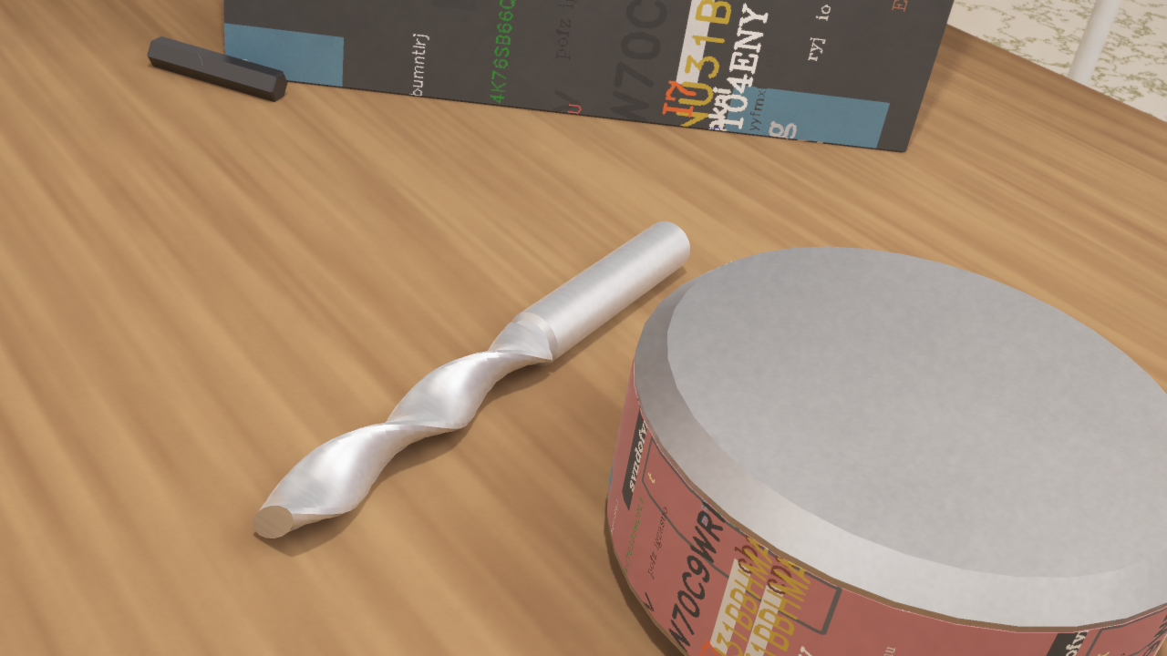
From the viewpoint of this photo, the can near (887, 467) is 6.1 in away.
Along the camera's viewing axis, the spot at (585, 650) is 6.6 in out.
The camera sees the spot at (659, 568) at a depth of 6.5 in.
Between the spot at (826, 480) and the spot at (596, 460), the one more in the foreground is the spot at (826, 480).
